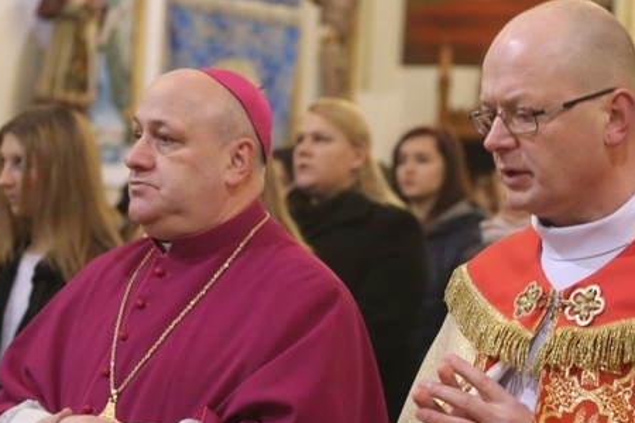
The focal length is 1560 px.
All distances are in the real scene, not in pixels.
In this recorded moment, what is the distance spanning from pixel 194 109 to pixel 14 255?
1801 mm

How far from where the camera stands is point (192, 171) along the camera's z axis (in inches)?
145

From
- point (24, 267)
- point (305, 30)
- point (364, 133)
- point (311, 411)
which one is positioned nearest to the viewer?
point (311, 411)

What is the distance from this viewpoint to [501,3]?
1799cm

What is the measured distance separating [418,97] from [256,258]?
14474 millimetres

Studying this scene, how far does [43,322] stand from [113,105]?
9781 mm

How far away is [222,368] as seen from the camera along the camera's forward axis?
357 centimetres

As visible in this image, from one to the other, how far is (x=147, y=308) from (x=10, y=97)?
945cm

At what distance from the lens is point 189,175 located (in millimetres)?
3681

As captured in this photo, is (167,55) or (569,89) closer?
(569,89)

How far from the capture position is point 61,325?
3.97m

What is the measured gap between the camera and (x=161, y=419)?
359cm

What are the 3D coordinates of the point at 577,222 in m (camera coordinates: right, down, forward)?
(0.49, 0.02, 2.93)

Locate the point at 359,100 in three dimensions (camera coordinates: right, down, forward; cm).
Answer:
(47, -126, 1780)

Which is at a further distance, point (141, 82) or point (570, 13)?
point (141, 82)

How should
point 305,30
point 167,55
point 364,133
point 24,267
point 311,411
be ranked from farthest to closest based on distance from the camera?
1. point 305,30
2. point 167,55
3. point 364,133
4. point 24,267
5. point 311,411

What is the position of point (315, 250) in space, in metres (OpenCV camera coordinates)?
(-0.01, 0.14, 5.80)

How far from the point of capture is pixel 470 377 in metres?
2.75

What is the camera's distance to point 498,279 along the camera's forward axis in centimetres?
310

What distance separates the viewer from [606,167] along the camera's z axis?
9.37 feet

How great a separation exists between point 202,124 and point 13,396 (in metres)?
0.84

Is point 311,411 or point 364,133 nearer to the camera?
point 311,411

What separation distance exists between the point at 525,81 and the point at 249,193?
116cm
